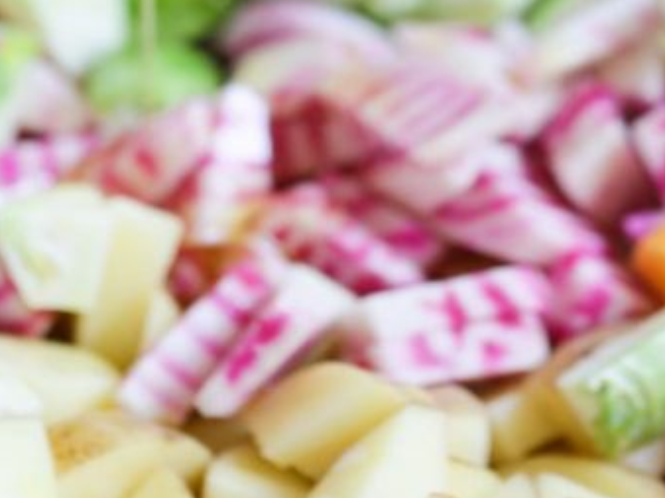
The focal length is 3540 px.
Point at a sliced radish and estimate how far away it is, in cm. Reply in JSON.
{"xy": [451, 329], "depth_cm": 57.9}
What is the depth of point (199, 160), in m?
0.61
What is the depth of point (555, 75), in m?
0.64
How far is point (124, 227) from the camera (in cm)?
59.2
